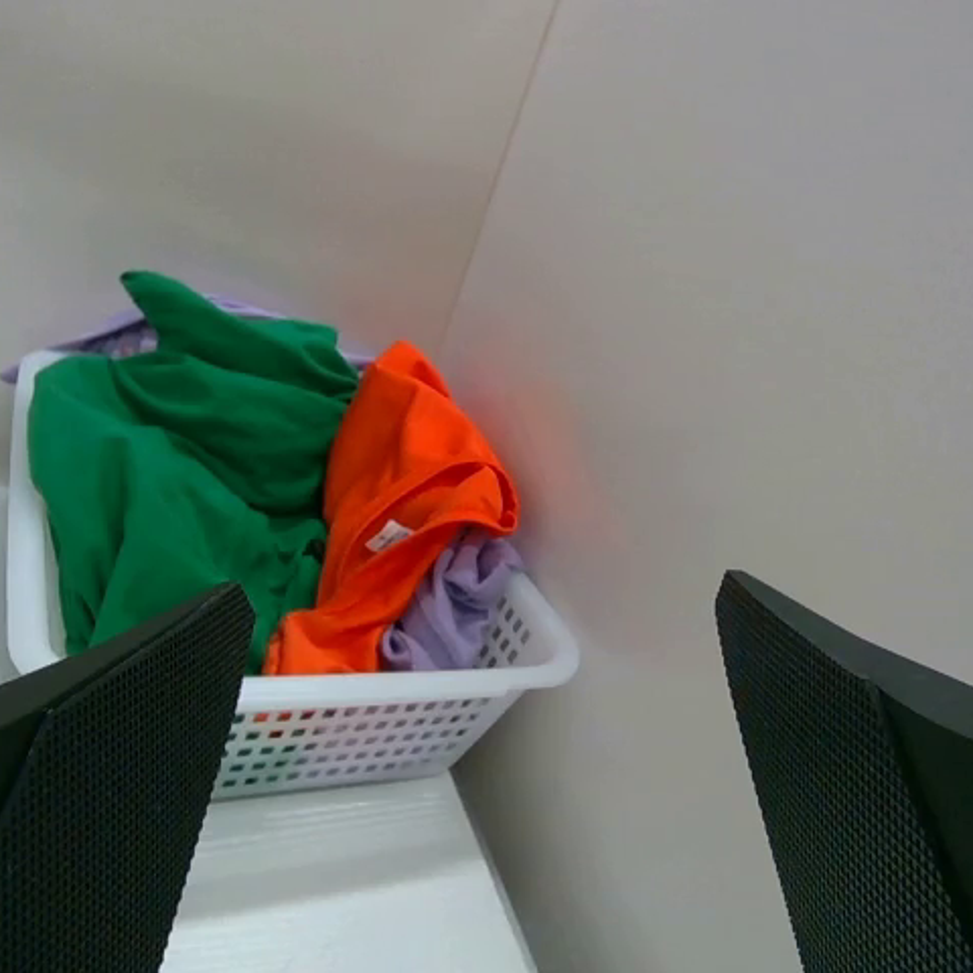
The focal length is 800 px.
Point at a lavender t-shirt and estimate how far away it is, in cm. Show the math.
Position in the image: (448, 605)
Edge pixels: (419, 589), (491, 622)
Span in the image = sqrt((491 - 419)^2 + (622 - 589)^2) = 79 px
Real span ≈ 4.6 cm
Depth = focal length * real span / span in the image = 800 * 4.6 / 79 = 46.6 cm
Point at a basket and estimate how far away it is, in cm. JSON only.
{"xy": [365, 726], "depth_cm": 37.3}
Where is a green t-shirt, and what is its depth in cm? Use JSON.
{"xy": [183, 467], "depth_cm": 44.6}
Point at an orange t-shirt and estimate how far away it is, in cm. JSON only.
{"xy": [406, 489], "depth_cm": 47.0}
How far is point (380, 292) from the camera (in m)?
0.62
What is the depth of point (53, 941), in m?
0.09
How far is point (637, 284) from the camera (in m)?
0.45
